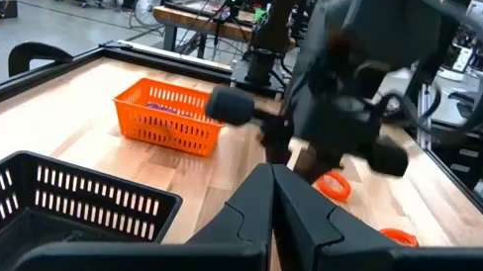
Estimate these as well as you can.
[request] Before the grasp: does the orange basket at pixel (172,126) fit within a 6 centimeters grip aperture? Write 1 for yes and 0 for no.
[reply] 0
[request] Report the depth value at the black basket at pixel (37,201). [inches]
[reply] About 11.5 inches from the camera.
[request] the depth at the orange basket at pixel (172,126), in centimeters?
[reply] It's 42.7 centimeters away.
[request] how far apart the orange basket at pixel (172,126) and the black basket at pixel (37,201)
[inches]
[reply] My estimate is 7.0 inches.
